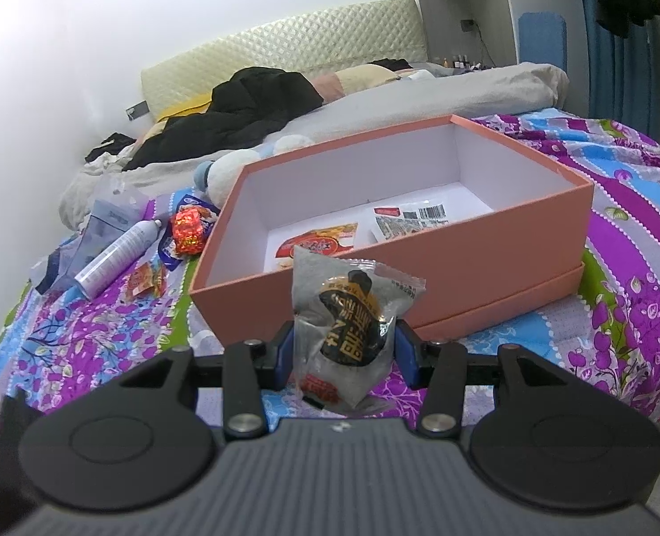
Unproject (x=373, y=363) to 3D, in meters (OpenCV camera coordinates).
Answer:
(0.017, 0.038, 0.127)

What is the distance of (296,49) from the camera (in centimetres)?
166.0

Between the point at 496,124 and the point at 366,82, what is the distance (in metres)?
0.734

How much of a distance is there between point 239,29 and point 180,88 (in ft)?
1.722

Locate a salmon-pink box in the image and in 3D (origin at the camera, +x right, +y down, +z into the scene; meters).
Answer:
(493, 250), at (0.122, -0.012, 0.225)

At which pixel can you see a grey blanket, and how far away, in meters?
[426,99], 0.750 meters

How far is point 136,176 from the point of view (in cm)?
80.1

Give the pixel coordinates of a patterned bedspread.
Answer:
(639, 224)

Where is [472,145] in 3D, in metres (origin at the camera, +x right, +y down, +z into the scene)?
(0.205, -0.176, 0.421)

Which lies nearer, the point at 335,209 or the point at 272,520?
the point at 272,520

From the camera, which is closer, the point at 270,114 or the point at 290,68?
the point at 270,114

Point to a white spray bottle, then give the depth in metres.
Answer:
(120, 251), 0.556 metres

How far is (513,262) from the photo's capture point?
235 mm

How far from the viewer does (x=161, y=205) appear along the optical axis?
0.666m

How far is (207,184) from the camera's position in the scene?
0.617 meters

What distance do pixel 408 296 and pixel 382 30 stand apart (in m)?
2.112

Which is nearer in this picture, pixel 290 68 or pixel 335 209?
pixel 335 209

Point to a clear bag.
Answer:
(102, 227)

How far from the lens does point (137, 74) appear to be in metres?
1.633

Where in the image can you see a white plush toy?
[231, 170]

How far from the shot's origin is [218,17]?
152.3 centimetres

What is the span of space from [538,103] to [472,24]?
57.55 inches

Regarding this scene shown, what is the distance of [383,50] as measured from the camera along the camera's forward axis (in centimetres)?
170.2
